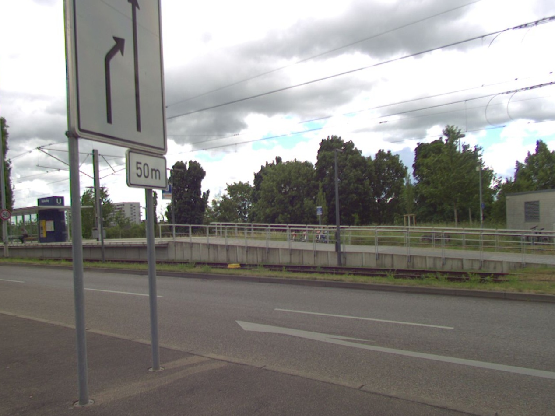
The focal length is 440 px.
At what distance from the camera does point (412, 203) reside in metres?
36.5

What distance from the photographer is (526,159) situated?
44985mm

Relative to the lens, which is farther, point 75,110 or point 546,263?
point 546,263

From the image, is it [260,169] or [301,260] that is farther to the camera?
[260,169]

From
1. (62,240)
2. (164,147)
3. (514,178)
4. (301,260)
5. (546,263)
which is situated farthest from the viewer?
(514,178)

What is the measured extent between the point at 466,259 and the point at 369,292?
24.2 feet

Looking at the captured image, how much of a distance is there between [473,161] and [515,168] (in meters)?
16.8

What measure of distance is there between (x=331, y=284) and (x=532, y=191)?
31.8 metres

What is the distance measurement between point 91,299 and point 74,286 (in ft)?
9.91

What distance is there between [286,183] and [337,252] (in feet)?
85.8

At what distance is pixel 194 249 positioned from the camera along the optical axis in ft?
73.9

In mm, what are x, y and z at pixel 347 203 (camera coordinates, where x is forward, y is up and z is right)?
(43666, 413, 6717)

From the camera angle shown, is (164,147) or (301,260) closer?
(164,147)

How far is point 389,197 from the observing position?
155ft

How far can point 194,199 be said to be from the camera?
5681 cm

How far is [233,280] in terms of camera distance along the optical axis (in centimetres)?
1271

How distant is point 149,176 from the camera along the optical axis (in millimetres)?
4051

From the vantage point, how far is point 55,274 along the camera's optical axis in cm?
1554

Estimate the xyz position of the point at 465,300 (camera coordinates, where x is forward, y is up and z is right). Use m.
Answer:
(9.02, -1.78, 3.67)

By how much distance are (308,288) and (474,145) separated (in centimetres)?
2530

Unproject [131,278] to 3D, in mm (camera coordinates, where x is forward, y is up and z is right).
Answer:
(13756, -2246, -4753)

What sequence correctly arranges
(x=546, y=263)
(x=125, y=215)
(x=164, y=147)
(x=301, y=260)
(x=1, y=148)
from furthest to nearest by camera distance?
(x=125, y=215) > (x=1, y=148) > (x=301, y=260) > (x=546, y=263) > (x=164, y=147)

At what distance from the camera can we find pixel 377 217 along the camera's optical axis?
158ft
